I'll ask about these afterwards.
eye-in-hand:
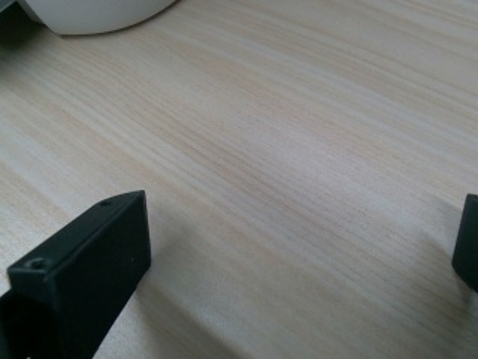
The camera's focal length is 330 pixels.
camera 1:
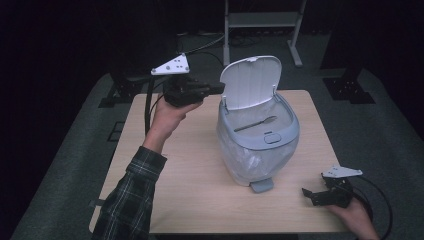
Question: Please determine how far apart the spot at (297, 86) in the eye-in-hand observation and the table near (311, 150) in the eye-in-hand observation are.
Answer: Somewhere around 3.1 cm.

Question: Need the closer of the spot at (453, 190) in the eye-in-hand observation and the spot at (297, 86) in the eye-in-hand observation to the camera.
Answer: The spot at (453, 190) in the eye-in-hand observation is closest.

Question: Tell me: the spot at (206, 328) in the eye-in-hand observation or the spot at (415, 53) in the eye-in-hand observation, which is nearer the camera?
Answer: Going with the spot at (206, 328) in the eye-in-hand observation.

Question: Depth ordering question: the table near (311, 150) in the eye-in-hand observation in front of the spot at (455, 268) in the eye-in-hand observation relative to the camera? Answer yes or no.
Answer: no

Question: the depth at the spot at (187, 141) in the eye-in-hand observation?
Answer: Around 12.2 cm.

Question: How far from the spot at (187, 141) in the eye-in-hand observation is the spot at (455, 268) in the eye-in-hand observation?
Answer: 9.8 cm

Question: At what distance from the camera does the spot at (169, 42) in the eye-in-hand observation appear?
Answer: Roughly 14.6 cm from the viewpoint.

